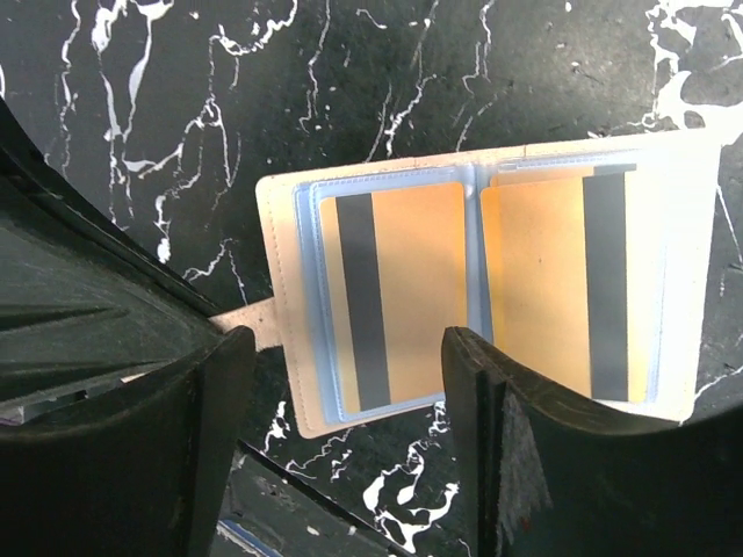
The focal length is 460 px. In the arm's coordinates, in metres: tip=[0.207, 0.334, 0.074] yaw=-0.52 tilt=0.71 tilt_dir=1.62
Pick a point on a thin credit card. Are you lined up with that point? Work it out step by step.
Thin credit card: pixel (392, 243)
Spot straight below the gripper: (364, 320)
Error right in the image ≈ 0.008 m
Error up in the image ≈ 0.026 m
Image right, in the arm's axes = (cos(yaw), sin(yaw)) = (cos(-0.52), sin(-0.52)) = (0.868, -0.497)
Image up, in the arm's axes = (-sin(yaw), cos(yaw)) = (0.497, 0.868)
Move = error right × image right + error up × image up = 0.008 × (0.868, -0.497) + 0.026 × (0.497, 0.868) = (0.020, 0.019) m
Target = tip + move = (0.207, 0.334) + (0.020, 0.019) = (0.227, 0.353) m
Distance to move = √(0.020² + 0.019²) = 0.028 m
Lined up (within 0.02 m)? 0.028 ≥ 0.02, so no
